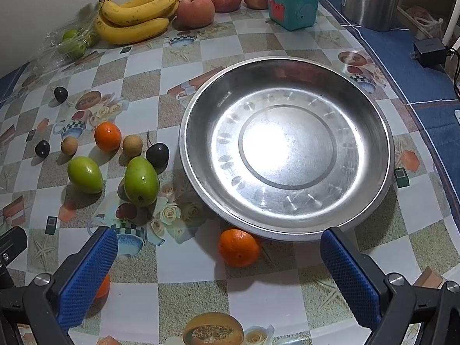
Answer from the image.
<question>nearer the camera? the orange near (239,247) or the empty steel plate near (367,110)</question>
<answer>the orange</answer>
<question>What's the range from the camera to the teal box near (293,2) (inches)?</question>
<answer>12.7 in</answer>
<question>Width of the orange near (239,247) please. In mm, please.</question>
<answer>37 mm</answer>
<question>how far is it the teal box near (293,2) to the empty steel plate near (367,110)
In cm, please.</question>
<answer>22.4 cm</answer>
